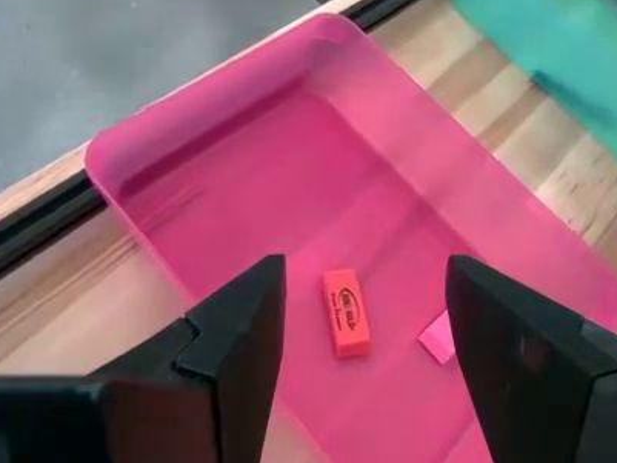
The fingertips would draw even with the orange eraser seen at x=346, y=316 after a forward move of 6 inches.
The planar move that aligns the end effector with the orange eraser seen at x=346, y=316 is 0 inches to the left and 4 inches down.
